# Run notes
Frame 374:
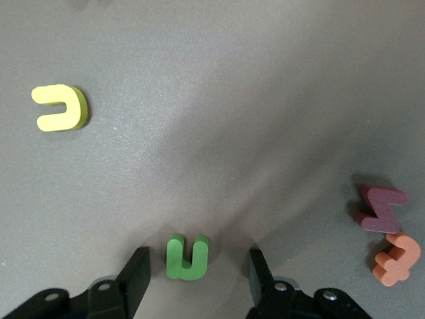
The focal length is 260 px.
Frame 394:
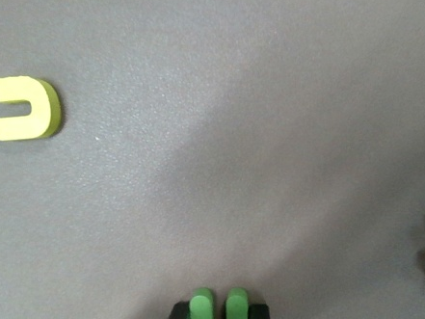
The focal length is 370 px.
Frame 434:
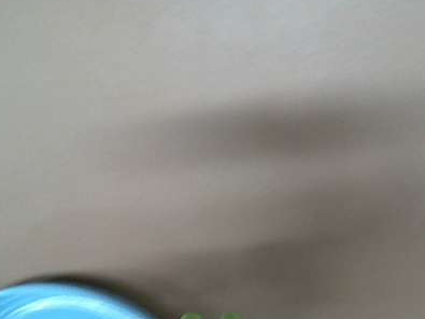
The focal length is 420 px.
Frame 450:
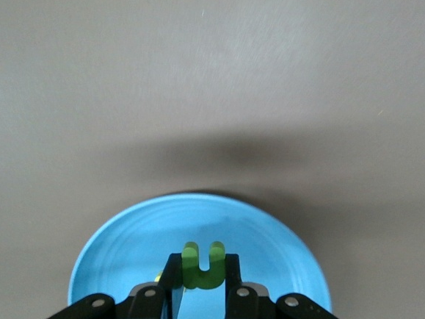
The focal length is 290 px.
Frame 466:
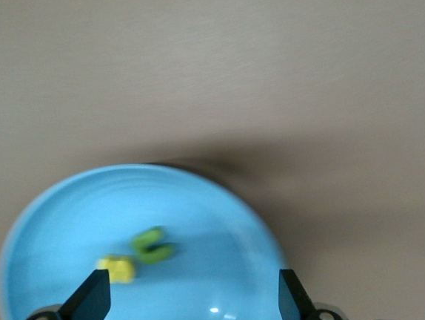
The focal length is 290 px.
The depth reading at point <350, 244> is 205 millimetres.
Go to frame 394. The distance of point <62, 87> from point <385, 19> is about 126 millimetres.
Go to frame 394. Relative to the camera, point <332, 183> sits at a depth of 144 millimetres.
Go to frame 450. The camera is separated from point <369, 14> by 185 millimetres.
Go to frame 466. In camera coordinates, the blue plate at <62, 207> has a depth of 191 millimetres.
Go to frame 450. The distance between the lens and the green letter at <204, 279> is 148 millimetres.
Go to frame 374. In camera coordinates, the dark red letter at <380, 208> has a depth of 137 millimetres.
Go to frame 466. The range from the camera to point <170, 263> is 205 millimetres.
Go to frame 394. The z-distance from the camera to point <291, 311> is 149 millimetres.
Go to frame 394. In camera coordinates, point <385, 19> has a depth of 138 millimetres.
